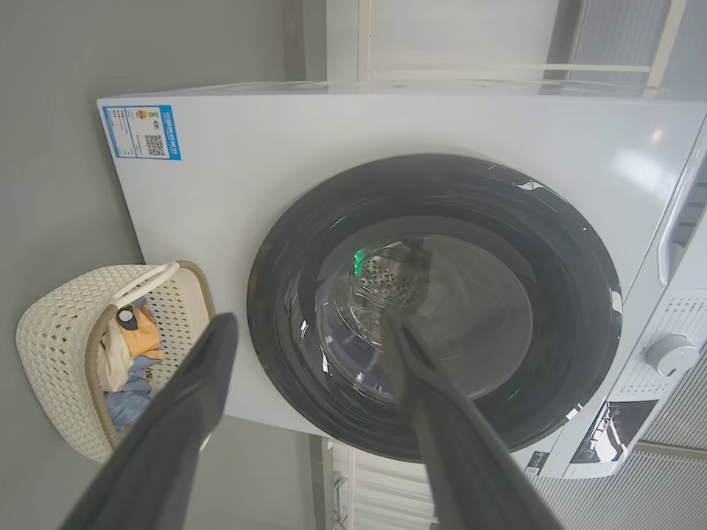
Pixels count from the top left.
### Which is farther away in this picture, the point at (677, 285) or the point at (525, 391)?
the point at (525, 391)

### Given the point at (449, 59) and the point at (18, 441), return the one farther from the camera.
the point at (449, 59)

### Range to the point at (564, 131)?
374 mm

### please estimate depth for the point at (276, 174)
431 mm

### 800 mm: is the point at (36, 468) farther than that from the camera? (Y/N)
N

